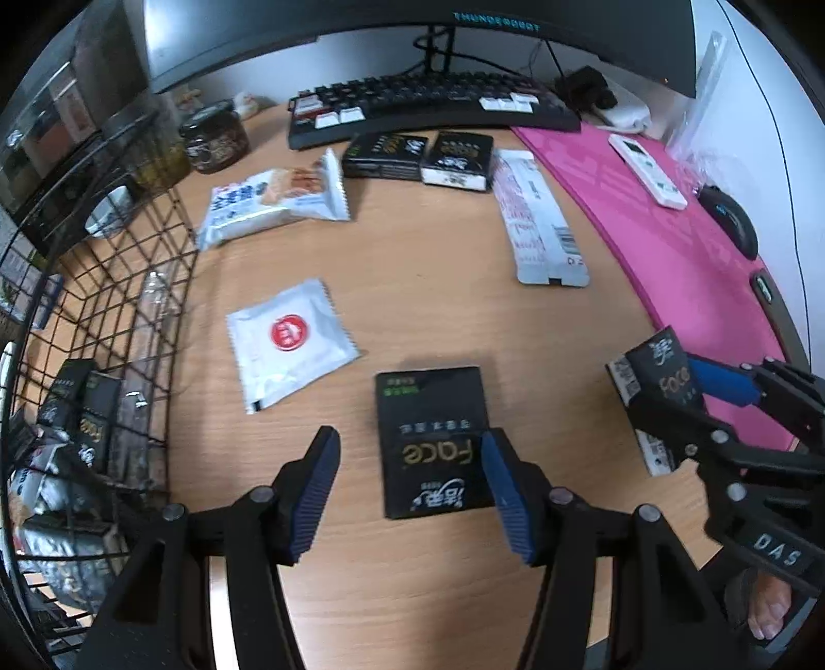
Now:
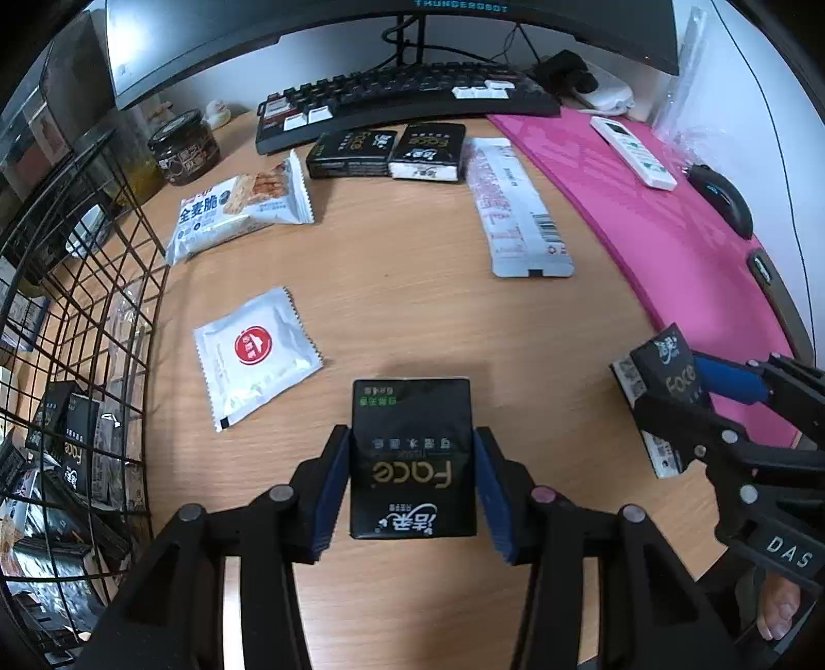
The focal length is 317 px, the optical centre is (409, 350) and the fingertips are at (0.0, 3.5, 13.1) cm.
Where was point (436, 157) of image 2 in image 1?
[467, 166]
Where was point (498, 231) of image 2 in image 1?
[522, 240]
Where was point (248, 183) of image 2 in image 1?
[285, 177]
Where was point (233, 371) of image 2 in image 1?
[268, 356]
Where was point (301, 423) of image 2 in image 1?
[335, 409]
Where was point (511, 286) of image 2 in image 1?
[533, 292]
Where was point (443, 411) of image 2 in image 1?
[461, 396]
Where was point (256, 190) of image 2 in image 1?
[293, 184]
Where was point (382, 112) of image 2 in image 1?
[413, 117]
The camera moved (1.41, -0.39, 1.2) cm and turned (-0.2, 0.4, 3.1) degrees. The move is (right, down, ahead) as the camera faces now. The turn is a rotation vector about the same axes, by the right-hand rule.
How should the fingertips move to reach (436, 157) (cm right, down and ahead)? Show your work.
Match in image 1: (467, 166)
Lens distortion: too large to triangulate
Depth by eye ≈ 18.4 cm
Right of the camera ≈ 1.9 cm
Down from the camera ≈ -13.0 cm
Offset = (right, down, depth) − fingertips = (1.9, -13.0, 18.4) − (0.0, 3.5, 13.1) = (1.9, -16.5, 5.3) cm
Between the fingers? no
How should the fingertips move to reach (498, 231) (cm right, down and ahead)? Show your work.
Match in image 1: (522, 240)
Lens distortion: too large to triangulate
Depth by eye ≈ 16.8 cm
Right of the camera ≈ 5.1 cm
Down from the camera ≈ -6.9 cm
Offset = (right, down, depth) − fingertips = (5.1, -6.9, 16.8) − (0.0, 3.5, 13.1) = (5.1, -10.4, 3.7) cm
Between the fingers? no
